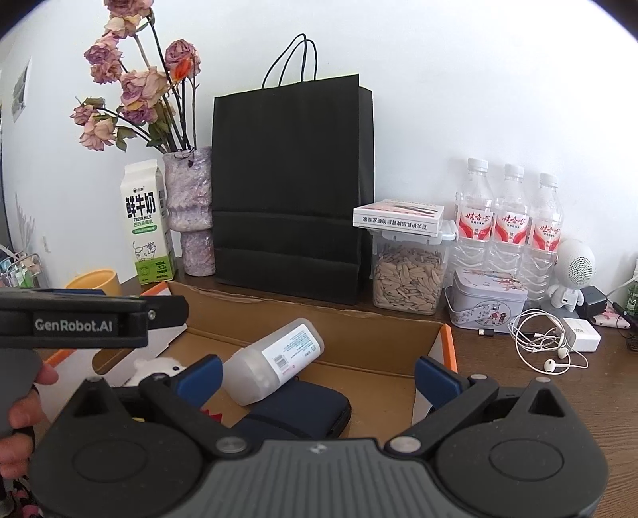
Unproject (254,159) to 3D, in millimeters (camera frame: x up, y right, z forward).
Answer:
(192, -98, 410)

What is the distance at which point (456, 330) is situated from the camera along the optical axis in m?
0.37

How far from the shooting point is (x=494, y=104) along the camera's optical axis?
0.34 metres

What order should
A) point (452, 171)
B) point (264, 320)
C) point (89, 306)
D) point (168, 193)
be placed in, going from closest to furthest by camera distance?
1. point (89, 306)
2. point (264, 320)
3. point (452, 171)
4. point (168, 193)

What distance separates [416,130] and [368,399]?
1.308 feet

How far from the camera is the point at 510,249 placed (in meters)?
0.38

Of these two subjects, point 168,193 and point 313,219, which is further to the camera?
point 168,193

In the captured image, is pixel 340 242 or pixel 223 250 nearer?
pixel 340 242

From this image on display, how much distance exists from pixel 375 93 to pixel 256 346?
1.394 feet

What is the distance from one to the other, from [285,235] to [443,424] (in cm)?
39.9

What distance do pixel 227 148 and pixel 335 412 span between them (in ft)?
1.33

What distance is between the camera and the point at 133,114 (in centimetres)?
34.4

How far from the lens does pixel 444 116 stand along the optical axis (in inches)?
15.01

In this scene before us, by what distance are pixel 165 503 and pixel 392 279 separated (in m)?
0.39

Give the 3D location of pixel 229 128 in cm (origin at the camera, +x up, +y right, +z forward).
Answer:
(25.1, -14.3, 40.3)

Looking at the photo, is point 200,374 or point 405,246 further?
point 405,246

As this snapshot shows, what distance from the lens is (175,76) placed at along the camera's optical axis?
27.1cm

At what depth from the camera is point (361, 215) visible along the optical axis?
32.5 cm

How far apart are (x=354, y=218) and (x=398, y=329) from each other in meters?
0.14

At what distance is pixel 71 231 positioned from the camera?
0.87 meters

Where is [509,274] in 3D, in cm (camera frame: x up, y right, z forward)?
(2.1, 28.6, 38.2)

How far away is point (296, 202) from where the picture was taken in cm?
41.2

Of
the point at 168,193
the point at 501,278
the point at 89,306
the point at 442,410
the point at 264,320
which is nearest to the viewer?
the point at 442,410
